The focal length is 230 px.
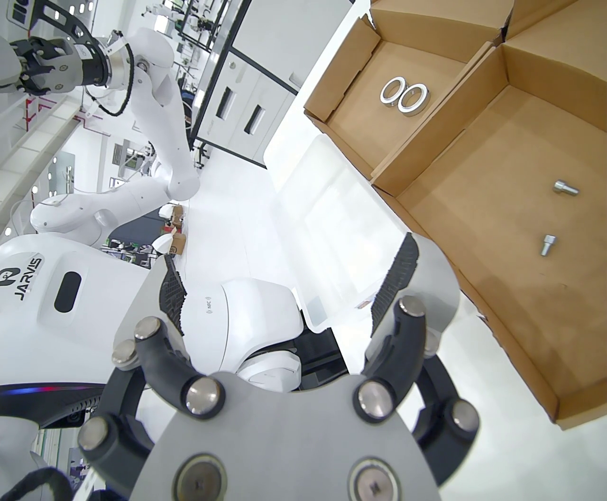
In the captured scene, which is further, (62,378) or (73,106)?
(73,106)

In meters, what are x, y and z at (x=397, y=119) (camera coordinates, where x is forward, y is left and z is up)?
(0.400, -0.190, 0.218)

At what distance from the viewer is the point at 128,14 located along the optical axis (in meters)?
4.382

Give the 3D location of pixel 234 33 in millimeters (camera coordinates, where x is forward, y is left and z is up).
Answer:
(725, 191, 686)

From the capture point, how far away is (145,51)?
360 millimetres

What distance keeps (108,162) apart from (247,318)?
7236mm

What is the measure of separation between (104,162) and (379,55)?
7.308 metres

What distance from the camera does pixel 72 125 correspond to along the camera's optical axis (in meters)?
5.458

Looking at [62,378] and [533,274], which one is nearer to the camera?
[533,274]

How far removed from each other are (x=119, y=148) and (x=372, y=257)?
731.5cm

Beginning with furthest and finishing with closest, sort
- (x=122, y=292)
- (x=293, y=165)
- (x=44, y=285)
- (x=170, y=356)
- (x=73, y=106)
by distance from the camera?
1. (x=73, y=106)
2. (x=293, y=165)
3. (x=122, y=292)
4. (x=44, y=285)
5. (x=170, y=356)

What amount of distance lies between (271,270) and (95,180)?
249.23 inches

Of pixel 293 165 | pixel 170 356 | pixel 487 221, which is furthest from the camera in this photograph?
pixel 293 165

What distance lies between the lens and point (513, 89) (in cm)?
26.0

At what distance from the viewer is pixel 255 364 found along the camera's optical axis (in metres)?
0.454

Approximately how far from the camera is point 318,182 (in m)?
0.500

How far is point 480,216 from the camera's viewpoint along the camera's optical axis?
0.894 feet

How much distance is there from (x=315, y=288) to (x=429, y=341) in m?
0.337

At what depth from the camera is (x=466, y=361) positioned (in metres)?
0.255

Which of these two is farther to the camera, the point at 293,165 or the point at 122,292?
the point at 293,165

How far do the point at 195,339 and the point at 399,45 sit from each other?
691 millimetres

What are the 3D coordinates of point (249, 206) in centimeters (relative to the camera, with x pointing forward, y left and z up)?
(270.4, 52.1, 40.6)

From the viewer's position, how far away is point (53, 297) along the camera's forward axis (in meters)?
0.308
